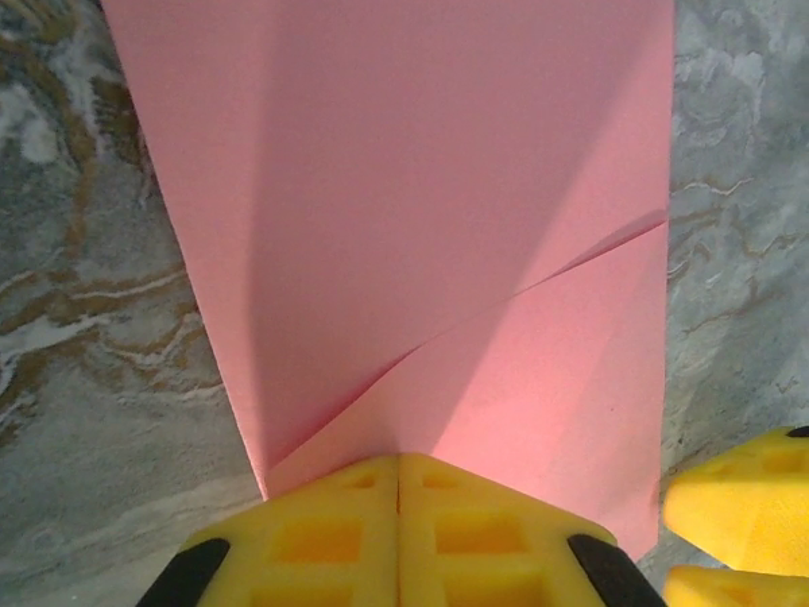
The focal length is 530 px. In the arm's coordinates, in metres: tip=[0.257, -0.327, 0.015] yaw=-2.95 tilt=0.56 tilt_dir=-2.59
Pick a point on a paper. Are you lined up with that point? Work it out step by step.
Paper: pixel (399, 149)
Spot straight below the gripper: (391, 480)
Offset right in the image ~ 0.001 m
Offset up in the image ~ 0.057 m
Image right, in the arm's axes = (cos(yaw), sin(yaw)) = (cos(-2.95), sin(-2.95)) = (-0.982, -0.190)
Image up, in the arm's axes = (-sin(yaw), cos(yaw)) = (0.190, -0.982)
Move = offset right * image right + offset up * image up = 0.001 * (-0.982, -0.190) + 0.057 * (0.190, -0.982) = (0.010, -0.056) m
New position = tip + move = (0.257, -0.327) + (0.010, -0.056) = (0.267, -0.383) m
Distance to move = sqrt(0.010**2 + (-0.056)**2) = 0.057 m
Lined up (within 0.02 m)? 0.057 >= 0.02, so no
